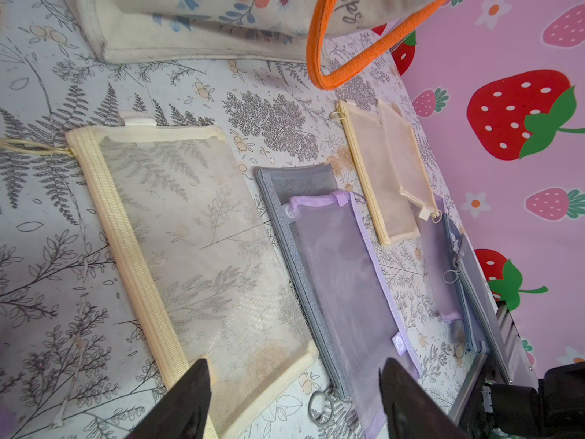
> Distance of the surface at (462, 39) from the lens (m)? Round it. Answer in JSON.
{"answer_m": 0.59}
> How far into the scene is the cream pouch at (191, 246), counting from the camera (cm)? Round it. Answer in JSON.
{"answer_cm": 20}
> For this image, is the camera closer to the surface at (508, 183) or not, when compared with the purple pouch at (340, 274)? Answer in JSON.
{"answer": false}
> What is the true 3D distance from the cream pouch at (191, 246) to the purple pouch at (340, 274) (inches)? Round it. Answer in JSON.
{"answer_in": 6}
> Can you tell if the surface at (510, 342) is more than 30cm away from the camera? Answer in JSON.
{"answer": true}
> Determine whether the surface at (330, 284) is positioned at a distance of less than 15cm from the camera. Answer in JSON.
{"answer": false}
